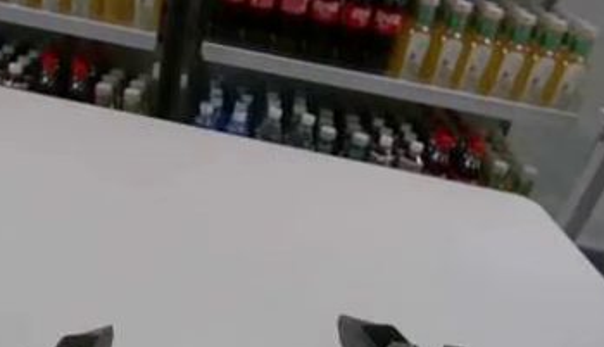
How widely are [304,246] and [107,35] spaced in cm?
97.8

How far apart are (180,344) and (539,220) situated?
1.515 feet

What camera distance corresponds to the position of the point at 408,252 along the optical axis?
523 millimetres

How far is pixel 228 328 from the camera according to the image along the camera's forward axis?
14.62 inches

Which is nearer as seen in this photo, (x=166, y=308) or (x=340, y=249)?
(x=166, y=308)

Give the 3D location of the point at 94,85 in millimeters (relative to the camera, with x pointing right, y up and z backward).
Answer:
(-514, 217, -1367)

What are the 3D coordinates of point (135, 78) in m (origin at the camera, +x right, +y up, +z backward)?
(-0.445, 0.252, -1.491)

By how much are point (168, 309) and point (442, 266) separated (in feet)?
0.838

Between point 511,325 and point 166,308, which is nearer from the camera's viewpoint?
point 166,308

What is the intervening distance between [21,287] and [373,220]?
0.330 m

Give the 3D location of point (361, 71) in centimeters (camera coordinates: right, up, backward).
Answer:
(12.8, 23.0, -136.5)

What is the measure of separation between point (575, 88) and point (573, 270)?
972 millimetres

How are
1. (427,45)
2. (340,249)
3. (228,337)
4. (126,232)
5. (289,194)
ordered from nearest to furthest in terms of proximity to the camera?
(228,337) < (126,232) < (340,249) < (289,194) < (427,45)

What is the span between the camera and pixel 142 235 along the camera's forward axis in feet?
1.439

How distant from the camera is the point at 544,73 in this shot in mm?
1413

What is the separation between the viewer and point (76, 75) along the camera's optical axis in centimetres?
132.5

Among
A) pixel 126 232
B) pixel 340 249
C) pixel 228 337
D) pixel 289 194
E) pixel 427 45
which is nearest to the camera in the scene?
pixel 228 337

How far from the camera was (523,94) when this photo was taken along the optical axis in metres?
1.429

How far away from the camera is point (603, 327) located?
1.638 ft

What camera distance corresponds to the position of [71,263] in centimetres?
38.5

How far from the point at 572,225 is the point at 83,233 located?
1.181m

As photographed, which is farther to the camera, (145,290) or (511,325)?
(511,325)

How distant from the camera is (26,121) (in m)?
0.563
